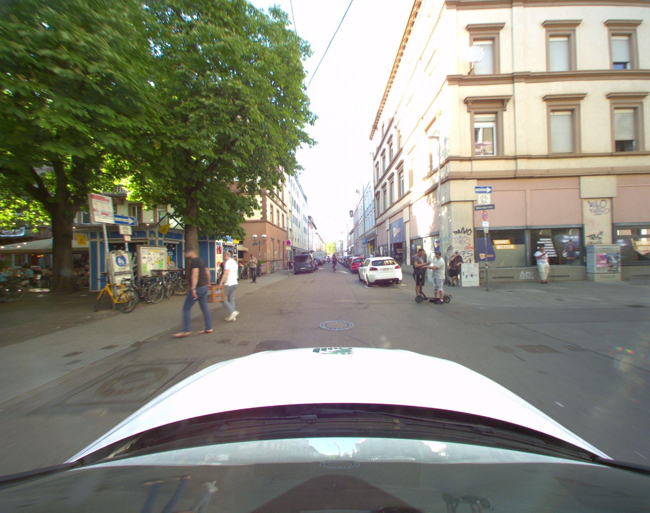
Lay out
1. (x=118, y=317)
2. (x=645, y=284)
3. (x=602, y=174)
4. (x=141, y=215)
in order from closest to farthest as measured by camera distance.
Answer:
(x=118, y=317), (x=645, y=284), (x=602, y=174), (x=141, y=215)

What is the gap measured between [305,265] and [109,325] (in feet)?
61.4

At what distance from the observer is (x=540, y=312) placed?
6199 mm

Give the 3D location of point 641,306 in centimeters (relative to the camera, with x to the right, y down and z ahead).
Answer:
(871, 142, 679)

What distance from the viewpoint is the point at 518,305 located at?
7271 millimetres

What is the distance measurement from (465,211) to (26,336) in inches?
582

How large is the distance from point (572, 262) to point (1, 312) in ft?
73.6

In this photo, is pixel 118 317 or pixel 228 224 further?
pixel 228 224

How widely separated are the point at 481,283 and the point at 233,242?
47.3 ft

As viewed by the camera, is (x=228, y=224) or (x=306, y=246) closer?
(x=228, y=224)

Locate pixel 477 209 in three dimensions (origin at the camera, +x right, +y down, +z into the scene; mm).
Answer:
(5895, -1787, 9725)

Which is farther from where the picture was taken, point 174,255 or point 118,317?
point 174,255

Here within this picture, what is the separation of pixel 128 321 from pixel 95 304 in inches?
139

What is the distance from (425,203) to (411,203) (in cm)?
228

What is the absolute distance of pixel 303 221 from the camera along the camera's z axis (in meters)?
53.7

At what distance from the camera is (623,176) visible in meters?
11.3

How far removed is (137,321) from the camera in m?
6.14

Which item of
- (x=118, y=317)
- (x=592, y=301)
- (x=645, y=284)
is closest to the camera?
(x=118, y=317)

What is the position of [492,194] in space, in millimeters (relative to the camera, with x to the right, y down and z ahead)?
(6417, -2374, 9604)

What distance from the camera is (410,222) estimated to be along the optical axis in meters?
17.1

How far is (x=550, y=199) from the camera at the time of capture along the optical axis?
11.4 metres

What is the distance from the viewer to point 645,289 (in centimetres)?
908

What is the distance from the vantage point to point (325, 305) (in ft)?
25.1
